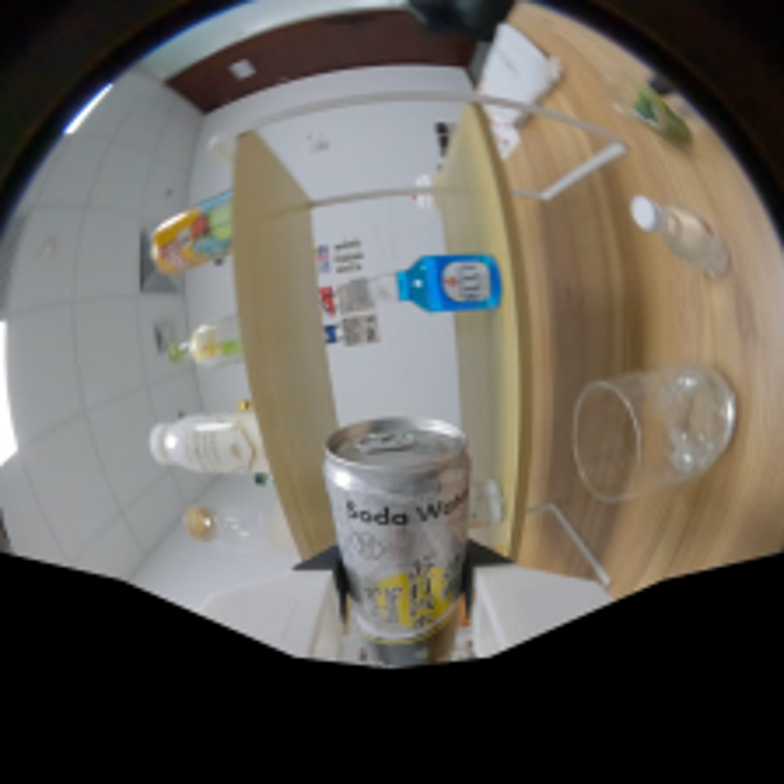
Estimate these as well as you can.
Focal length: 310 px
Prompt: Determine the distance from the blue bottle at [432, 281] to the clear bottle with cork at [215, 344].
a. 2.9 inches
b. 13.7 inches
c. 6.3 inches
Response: c

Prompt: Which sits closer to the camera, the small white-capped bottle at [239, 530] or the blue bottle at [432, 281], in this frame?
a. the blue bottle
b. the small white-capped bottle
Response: a

